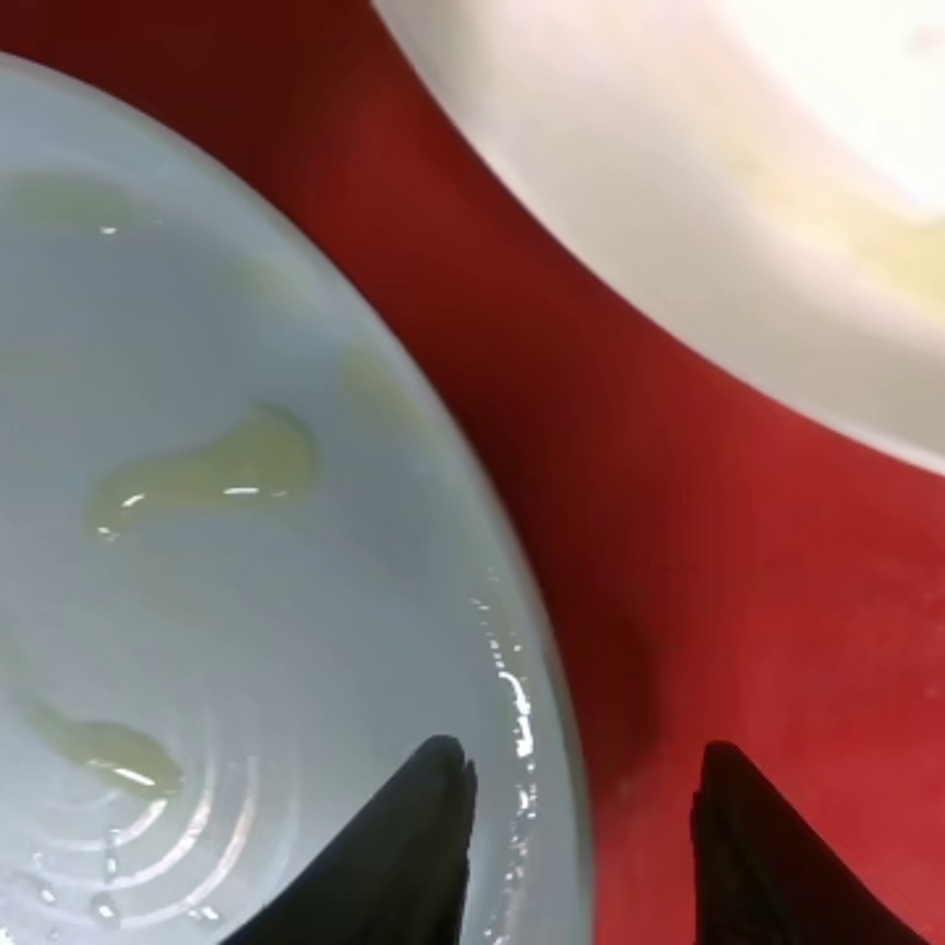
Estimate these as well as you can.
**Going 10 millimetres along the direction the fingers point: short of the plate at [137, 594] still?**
yes

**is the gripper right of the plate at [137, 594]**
yes

